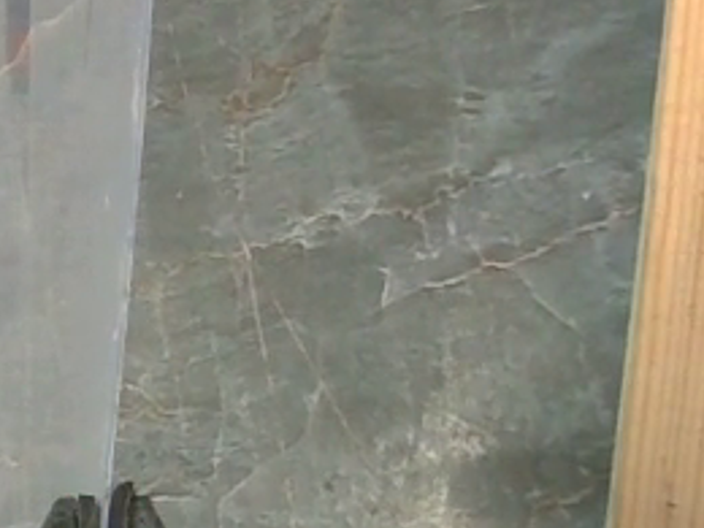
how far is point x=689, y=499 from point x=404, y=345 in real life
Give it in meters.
0.054 meters
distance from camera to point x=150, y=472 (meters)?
0.211 meters
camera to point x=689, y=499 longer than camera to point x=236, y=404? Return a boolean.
false
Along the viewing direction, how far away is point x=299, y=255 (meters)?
0.197 meters
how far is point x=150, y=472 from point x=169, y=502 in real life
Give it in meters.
0.007 meters
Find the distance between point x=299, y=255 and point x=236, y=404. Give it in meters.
0.028 meters
